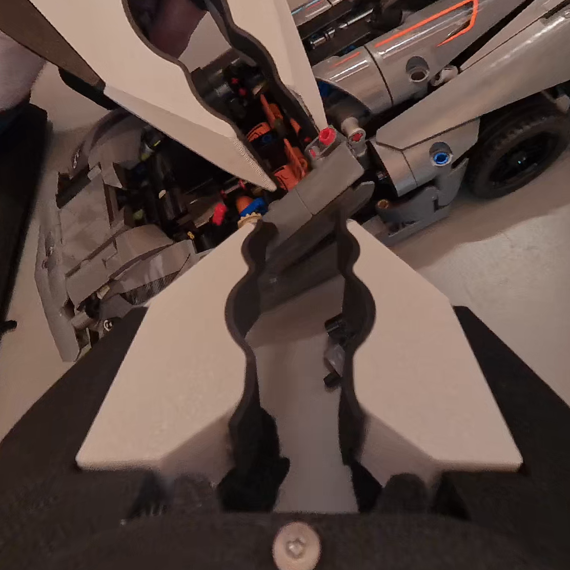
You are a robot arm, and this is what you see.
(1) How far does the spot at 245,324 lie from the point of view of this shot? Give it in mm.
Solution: 107 millimetres
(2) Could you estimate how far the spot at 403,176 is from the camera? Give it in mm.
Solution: 150 millimetres
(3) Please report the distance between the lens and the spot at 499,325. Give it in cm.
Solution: 16.6 centimetres
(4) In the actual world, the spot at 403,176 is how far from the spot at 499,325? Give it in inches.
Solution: 2.9 inches
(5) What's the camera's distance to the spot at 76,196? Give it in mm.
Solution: 207 millimetres
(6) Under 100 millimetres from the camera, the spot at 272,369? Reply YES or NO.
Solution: NO
